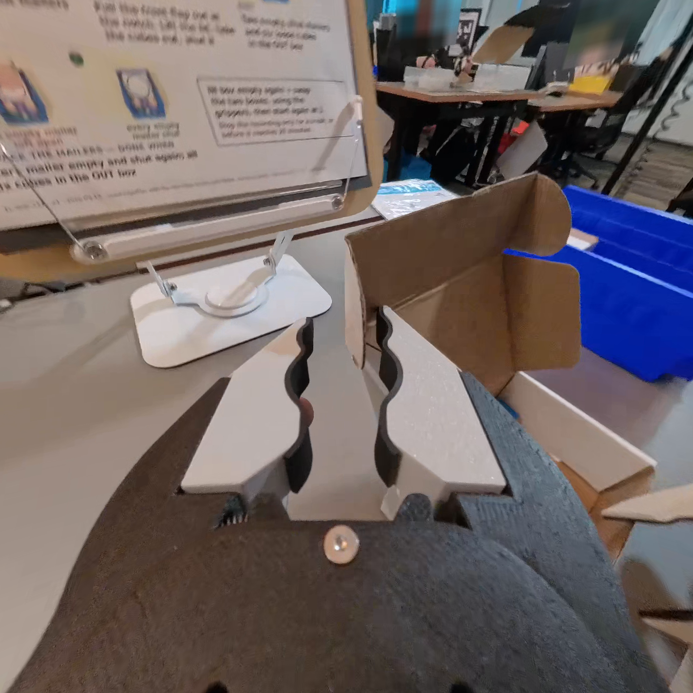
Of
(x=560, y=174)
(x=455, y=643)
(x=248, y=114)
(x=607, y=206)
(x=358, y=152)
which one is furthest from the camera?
(x=560, y=174)

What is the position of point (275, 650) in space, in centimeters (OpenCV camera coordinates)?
(-1.0, 4.1, 3.9)

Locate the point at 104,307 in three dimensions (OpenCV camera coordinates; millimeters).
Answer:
(-302, -49, 363)

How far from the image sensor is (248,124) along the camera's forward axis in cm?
22.5

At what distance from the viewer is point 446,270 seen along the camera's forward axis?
18.2cm

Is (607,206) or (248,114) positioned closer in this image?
(248,114)

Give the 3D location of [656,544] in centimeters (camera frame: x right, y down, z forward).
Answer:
(22.6, 14.5, 21.3)

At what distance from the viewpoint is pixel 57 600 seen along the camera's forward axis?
0.577 ft

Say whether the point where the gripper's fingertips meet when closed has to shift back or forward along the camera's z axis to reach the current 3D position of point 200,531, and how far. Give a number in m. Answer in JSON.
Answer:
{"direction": "back", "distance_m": 0.097}

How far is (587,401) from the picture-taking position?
29.9 cm

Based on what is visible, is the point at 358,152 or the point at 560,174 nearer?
the point at 358,152

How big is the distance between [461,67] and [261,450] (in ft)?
11.035

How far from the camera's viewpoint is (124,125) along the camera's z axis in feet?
0.621

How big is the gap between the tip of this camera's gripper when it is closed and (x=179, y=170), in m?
0.174

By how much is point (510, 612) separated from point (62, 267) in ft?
0.940

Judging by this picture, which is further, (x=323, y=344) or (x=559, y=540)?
(x=323, y=344)

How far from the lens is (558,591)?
47 millimetres

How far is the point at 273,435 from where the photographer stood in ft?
0.244

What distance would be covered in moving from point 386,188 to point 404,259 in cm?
65.3

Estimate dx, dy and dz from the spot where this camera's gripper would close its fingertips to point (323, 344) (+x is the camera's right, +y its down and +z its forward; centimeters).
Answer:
(-2.6, 1.2, 18.5)

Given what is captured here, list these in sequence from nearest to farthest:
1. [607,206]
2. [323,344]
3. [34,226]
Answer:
[34,226] < [323,344] < [607,206]

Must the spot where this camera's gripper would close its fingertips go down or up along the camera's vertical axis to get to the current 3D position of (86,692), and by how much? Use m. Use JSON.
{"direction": "down", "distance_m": 0.058}

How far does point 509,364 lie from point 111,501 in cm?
25.7

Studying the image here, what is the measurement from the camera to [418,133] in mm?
2460

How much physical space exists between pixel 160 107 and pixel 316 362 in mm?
235

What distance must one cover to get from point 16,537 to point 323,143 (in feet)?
1.229

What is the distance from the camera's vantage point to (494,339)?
224mm
